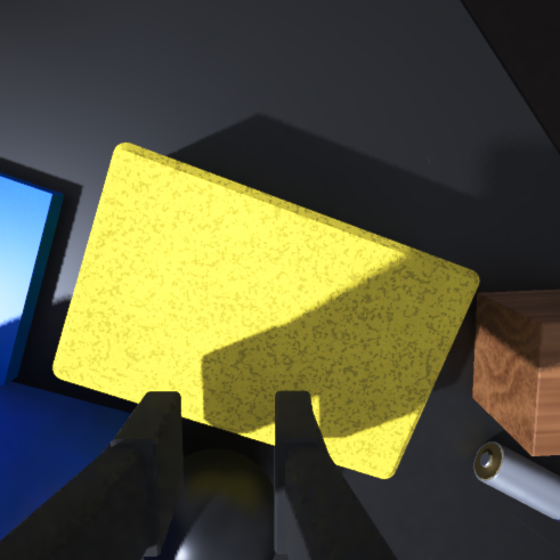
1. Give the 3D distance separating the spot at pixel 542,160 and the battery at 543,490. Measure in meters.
0.109 m
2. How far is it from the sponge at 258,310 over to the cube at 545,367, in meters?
0.076 m
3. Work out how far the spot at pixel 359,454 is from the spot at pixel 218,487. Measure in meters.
0.041 m
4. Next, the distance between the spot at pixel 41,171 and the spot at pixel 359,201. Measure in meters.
0.099 m
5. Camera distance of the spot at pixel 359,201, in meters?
0.143 m
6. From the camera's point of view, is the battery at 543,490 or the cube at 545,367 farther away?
the battery
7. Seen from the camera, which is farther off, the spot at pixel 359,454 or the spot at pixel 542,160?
the spot at pixel 542,160
